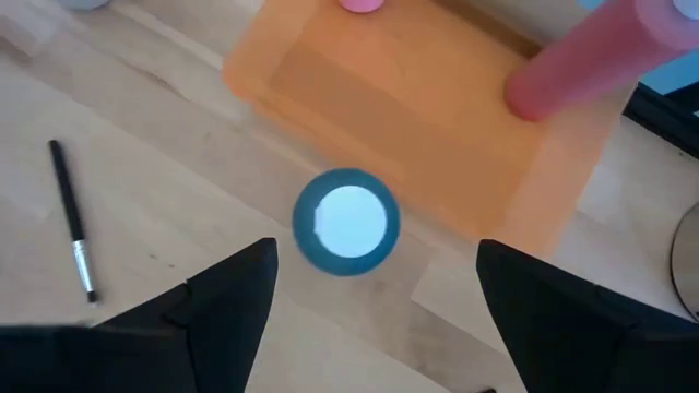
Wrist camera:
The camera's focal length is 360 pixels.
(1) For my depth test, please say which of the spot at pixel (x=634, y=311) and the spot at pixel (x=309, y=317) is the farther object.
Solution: The spot at pixel (x=309, y=317)
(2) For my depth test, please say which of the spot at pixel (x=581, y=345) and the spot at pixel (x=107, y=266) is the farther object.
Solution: The spot at pixel (x=107, y=266)
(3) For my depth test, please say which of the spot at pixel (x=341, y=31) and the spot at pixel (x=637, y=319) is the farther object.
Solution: The spot at pixel (x=341, y=31)
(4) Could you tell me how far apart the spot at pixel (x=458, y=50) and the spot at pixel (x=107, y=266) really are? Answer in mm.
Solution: Approximately 345 mm
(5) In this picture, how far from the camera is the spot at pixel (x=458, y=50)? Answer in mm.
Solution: Approximately 315 mm
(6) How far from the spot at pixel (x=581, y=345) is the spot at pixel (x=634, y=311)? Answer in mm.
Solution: Approximately 11 mm
